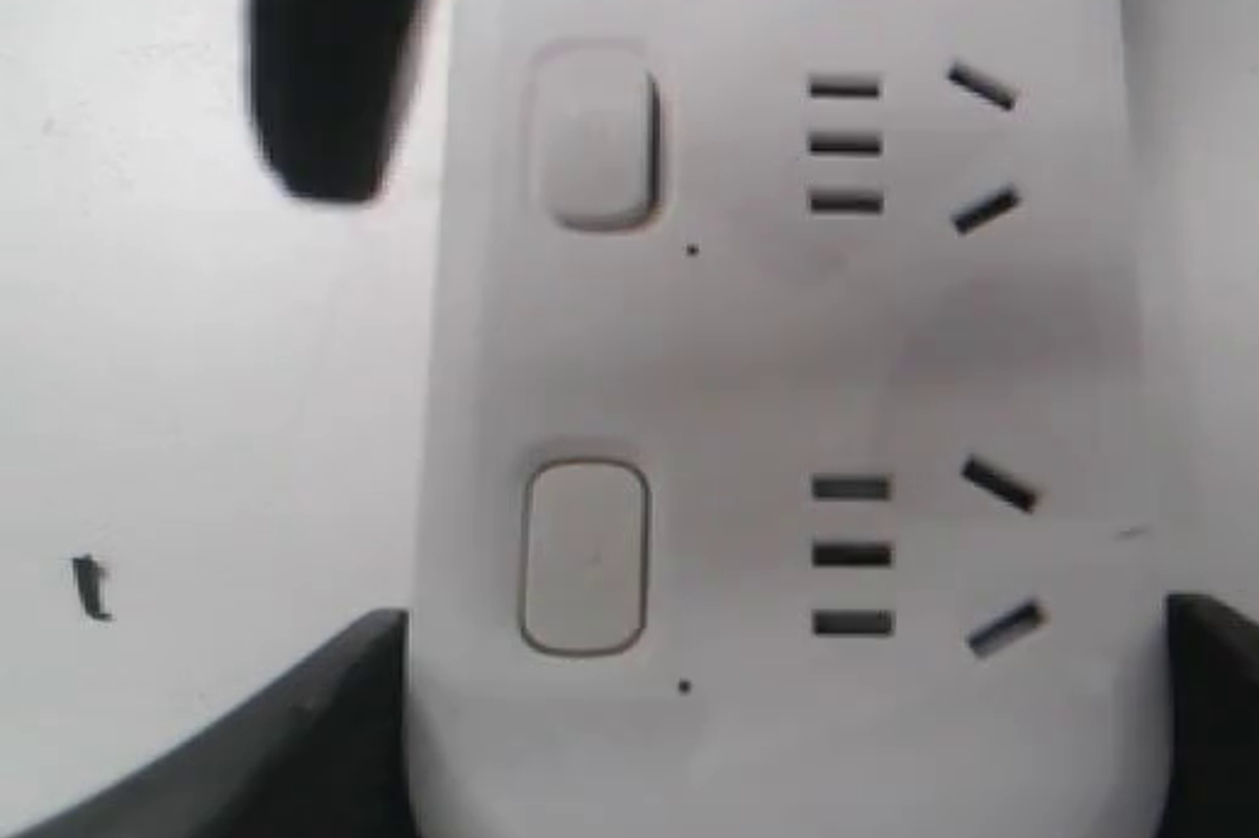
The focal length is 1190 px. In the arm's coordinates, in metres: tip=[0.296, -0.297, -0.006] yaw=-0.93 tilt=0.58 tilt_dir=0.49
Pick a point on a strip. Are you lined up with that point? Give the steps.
Strip: at (780, 376)
Where the gripper would land: (791, 738)
Gap right in the picture ≈ -0.003 m
Gap up in the picture ≈ 0.032 m
Picture right, in the arm's axes = (cos(yaw), sin(yaw)) = (cos(-0.93), sin(-0.93)) = (0.598, -0.802)
Picture up, in the arm's axes = (-sin(yaw), cos(yaw)) = (0.802, 0.598)
Move = gap right * picture right + gap up * picture up = -0.003 * (0.598, -0.802) + 0.032 * (0.802, 0.598) = (0.024, 0.022) m
Target = tip + move = (0.296, -0.297) + (0.024, 0.022) = (0.320, -0.275) m
Length of the move = sqrt(0.024^2 + 0.022^2) = 0.033 m
Lined up (within 0.02 m)? 0.033 >= 0.02, so no
